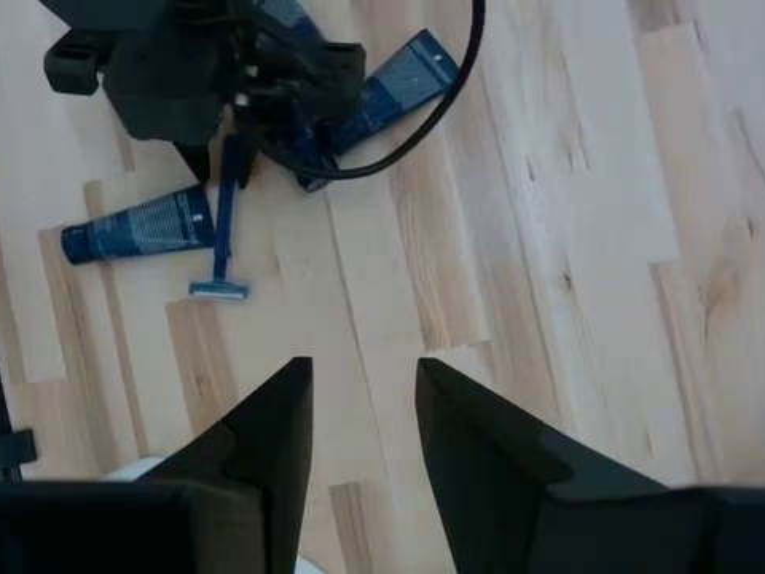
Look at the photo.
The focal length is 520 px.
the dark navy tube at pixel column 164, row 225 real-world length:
11 cm
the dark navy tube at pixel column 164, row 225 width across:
3 cm
